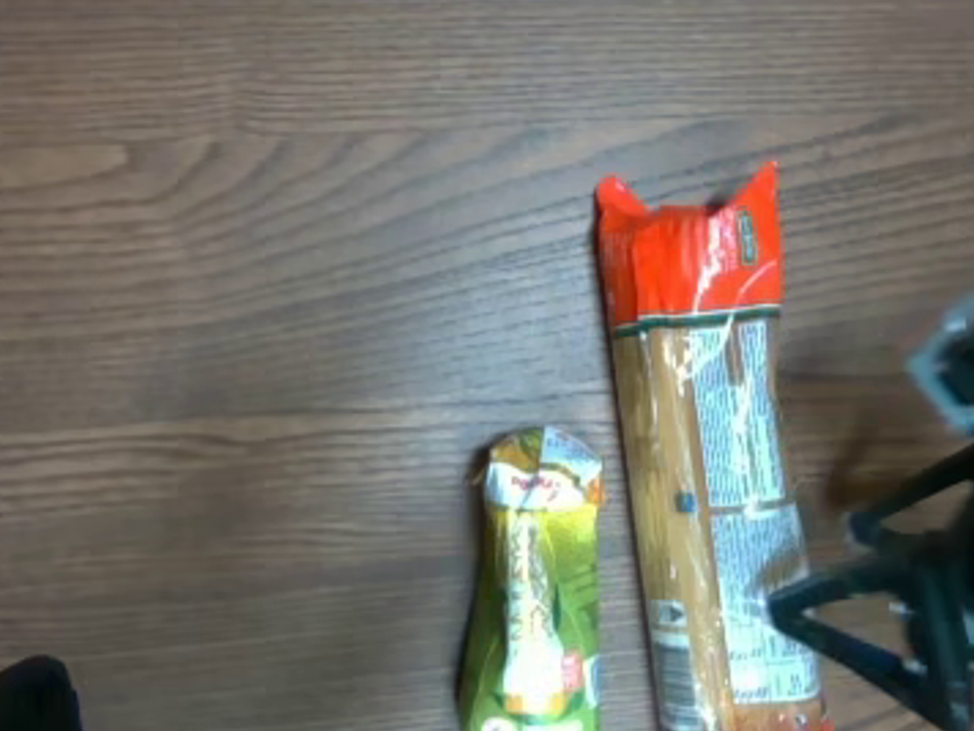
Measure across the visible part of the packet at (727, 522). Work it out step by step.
Real span ≈ 6.9 cm
Endpoints: (634, 533), (798, 514)
Apparent span = √((798 - 634)² + (533 - 514)²) = 165 px
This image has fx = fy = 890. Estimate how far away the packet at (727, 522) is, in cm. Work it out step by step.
Depth = focal length · real span / apparent span = 890 · 6.9 / 165 = 37.2 cm
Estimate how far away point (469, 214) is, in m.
0.41
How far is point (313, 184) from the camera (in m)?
0.40
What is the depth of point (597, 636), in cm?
37.2
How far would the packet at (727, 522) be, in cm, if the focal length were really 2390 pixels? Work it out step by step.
Depth = focal length · real span / apparent span = 2390 · 6.9 / 165 = 99.9 cm
